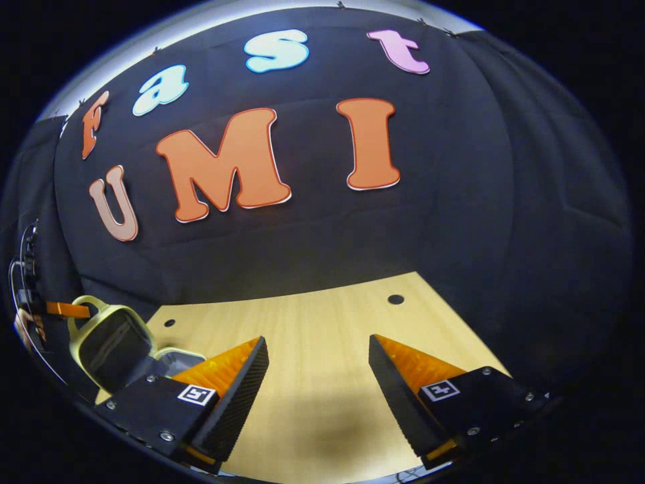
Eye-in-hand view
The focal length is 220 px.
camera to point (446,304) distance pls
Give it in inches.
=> 23.0 in
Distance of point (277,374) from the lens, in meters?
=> 0.419 m
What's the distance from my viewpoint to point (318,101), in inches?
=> 17.7 in
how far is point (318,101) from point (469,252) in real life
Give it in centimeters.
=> 75.9 cm
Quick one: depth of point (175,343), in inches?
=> 20.2 in
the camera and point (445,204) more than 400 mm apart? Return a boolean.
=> true
